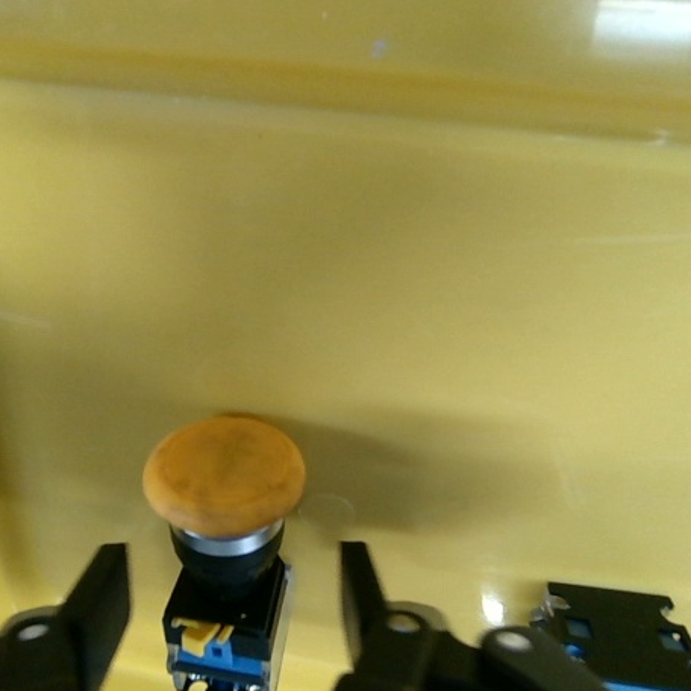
| jaw alignment to the yellow tray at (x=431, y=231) | right: 1.7 inches and up: 3.5 inches |
